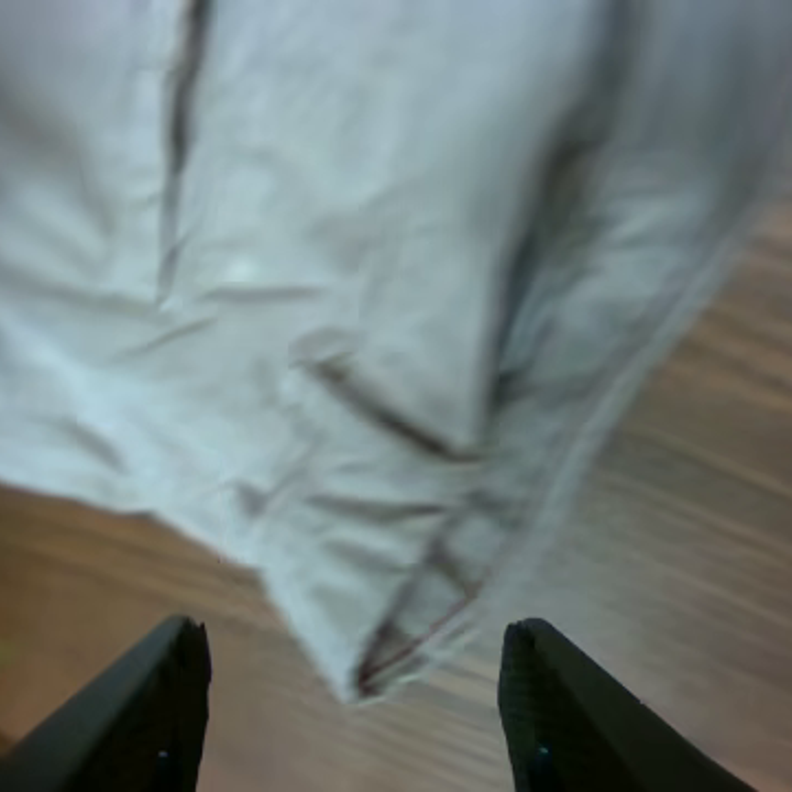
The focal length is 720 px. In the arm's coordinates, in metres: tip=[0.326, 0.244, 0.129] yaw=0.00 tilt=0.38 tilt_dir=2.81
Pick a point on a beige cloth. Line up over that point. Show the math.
Beige cloth: at (262, 260)
Going straight down, the gripper lands at: (511, 384)
Gap right in the image ≈ -0.082 m
Gap up in the image ≈ 0.033 m
Image right, in the arm's axes = (cos(yaw), sin(yaw)) = (cos(0.00), sin(0.00)) = (1.000, 0.000)
Image up, in the arm's axes = (-sin(yaw), cos(yaw)) = (0.000, 1.000)
Move = gap right × image right + gap up × image up = -0.082 × (1.000, 0.000) + 0.033 × (0.000, 1.000) = (-0.082, 0.033) m
New position = tip + move = (0.326, 0.244) + (-0.082, 0.033) = (0.244, 0.277) m
Length of the move = √((-0.082)² + 0.033²) = 0.088 m
Lined up before moving (within 0.02 m)? 0.088 ≥ 0.02, so no
